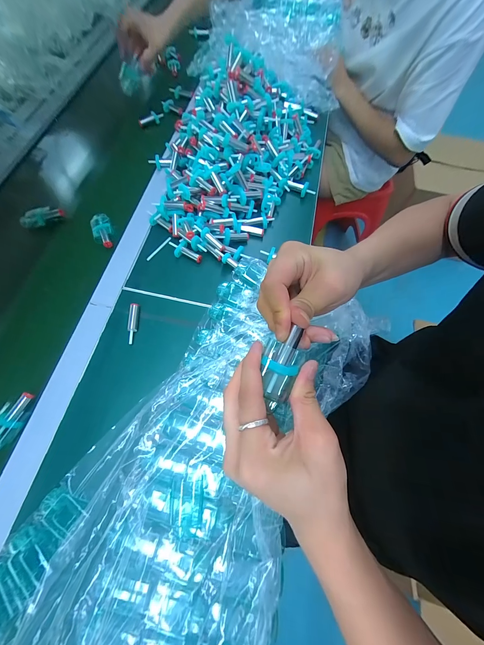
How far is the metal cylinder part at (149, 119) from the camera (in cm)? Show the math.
Edge pixels: (138, 122), (163, 115)
True size: about 6.3 cm
Size in pixels = sqrt((163 - 138)^2 + (122 - 115)^2) = 26 px
Focal length: about 240 px
Distance from the camera = focal length * true size / size in pixels = 240 * 6.3 / 26 = 58.2 cm
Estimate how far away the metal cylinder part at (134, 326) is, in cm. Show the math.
Edge pixels: (135, 303), (130, 345)
True size: about 6.5 cm
Size in pixels = sqrt((135 - 130)^2 + (345 - 303)^2) = 42 px
Distance from the camera = focal length * true size / size in pixels = 240 * 6.5 / 42 = 37.1 cm
